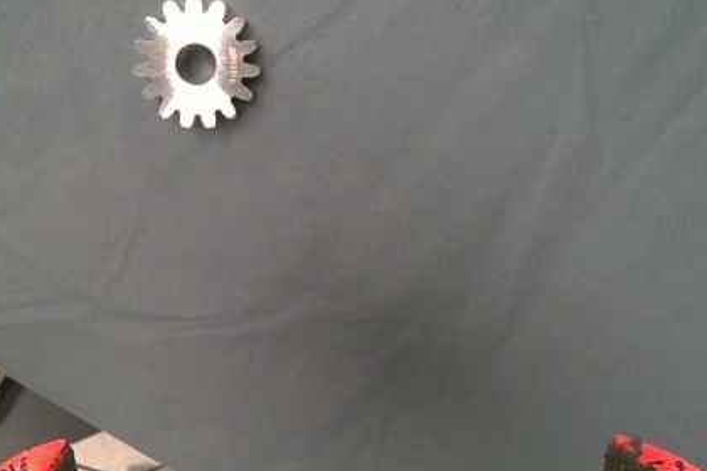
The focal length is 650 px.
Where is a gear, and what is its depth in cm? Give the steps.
Position in the image: (187, 27)
Endpoints: (166, 2), (221, 112)
Size in the image = √((221 − 166)² + (112 − 2)²) = 123 px
Real size ≈ 4.9 cm
Depth = focal length × real size / size in the image = 650 × 4.9 / 123 = 25.9 cm
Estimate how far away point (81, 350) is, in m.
0.34
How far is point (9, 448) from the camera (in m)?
0.98
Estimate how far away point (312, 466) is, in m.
0.36
